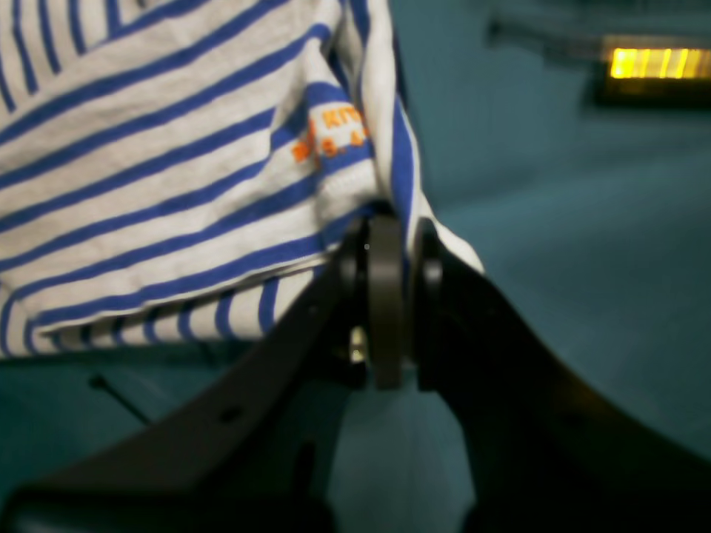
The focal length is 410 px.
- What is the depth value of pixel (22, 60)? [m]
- roughly 0.192 m
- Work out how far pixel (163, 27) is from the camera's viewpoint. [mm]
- roughly 152 mm
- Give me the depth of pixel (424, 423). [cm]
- roughly 16.6 cm
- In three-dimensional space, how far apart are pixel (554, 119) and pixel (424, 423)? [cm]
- roughly 12.9 cm
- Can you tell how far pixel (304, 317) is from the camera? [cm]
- roughly 8.1 cm
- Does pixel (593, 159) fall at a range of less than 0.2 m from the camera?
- yes
